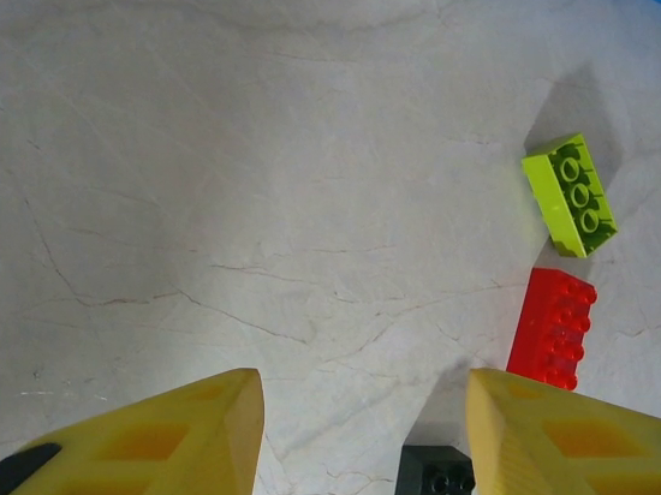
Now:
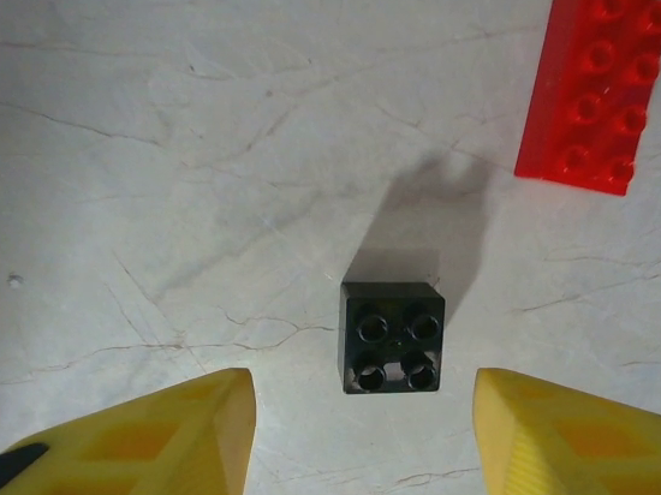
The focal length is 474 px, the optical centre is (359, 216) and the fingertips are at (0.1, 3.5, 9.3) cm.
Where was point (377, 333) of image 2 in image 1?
[441, 487]
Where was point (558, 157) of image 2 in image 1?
[541, 373]
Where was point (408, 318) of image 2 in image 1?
[456, 475]
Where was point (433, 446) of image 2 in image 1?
out of view
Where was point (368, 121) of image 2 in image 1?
[431, 336]
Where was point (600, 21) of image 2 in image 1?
[565, 296]
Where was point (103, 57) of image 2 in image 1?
[283, 281]
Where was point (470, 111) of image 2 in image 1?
[486, 332]
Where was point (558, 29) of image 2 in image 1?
[538, 291]
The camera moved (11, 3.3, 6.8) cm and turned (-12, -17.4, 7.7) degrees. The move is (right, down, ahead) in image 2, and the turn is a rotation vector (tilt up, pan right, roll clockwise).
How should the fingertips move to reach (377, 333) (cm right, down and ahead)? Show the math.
In image 1: (441, 487)
Lens distortion: small
Without the rotation = (441, 487) rotated by (12, 17.4, -7.7) degrees = (618, 367)
Shift in x = 618 − 377 = 241 px
Pixels from centre = 618 − 359 = 259 px
Depth = (focal length × move right − pixels from centre × move ahead) ÷ shift = (474 × 11 − 259 × 6.8) ÷ 241 = (5214 − 1761.2) ÷ 241 = 3452.8 ÷ 241 = 14.3 cm
Right of the camera = (x − centre x) × depth ÷ focal length = (377 − 359) × 14.3 ÷ 474 = 0.5 cm
Down from the camera = (y − centre y) × depth ÷ focal length = (333 − 216) × 14.3 ÷ 474 = 3.5 cm
Offset = (right, down, depth) − fingertips = (0.5, 3.5, 14.3) − (0.1, 3.5, 9.3) = (0.4, 0.0, 5.0) cm
Would closing now pinch that exact spot? no
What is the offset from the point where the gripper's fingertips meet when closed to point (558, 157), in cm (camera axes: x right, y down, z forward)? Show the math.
In image 1: (541, 373)
Lens distortion: small
Without the rotation = (541, 373) rotated by (12, 17.4, -7.7) degrees = (738, 248)
Shift in x = 738 − 558 = 180 px
Pixels from centre = 738 − 359 = 379 px
Depth = (focal length × move right − pixels from centre × move ahead) ÷ shift = (474 × 11 − 379 × 6.8) ÷ 180 = (5214 − 2577.2) ÷ 180 = 2636.8 ÷ 180 = 14.6 cm
Right of the camera = (x − centre x) × depth ÷ focal length = (558 − 359) × 14.6 ÷ 474 = 6.1 cm
Down from the camera = (y − centre y) × depth ÷ focal length = (157 − 216) × 14.6 ÷ 474 = -1.8 cm
Offset = (right, down, depth) − fingertips = (6.1, -1.8, 14.6) − (0.1, 3.5, 9.3) = (6.0, -5.3, 5.3) cm
Would closing now pinch that exact spot? no
